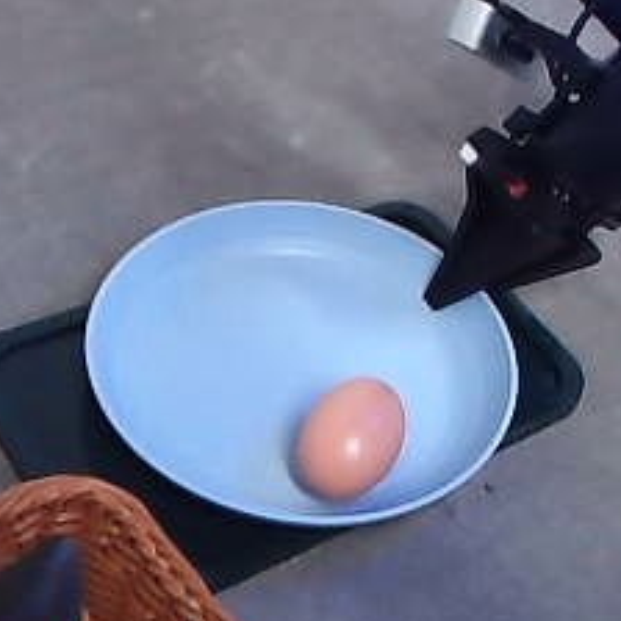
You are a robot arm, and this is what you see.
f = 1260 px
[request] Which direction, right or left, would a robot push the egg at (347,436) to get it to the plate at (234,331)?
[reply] Left.
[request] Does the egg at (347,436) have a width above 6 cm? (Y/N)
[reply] N.
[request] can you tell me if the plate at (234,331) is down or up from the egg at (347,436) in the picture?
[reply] Up.
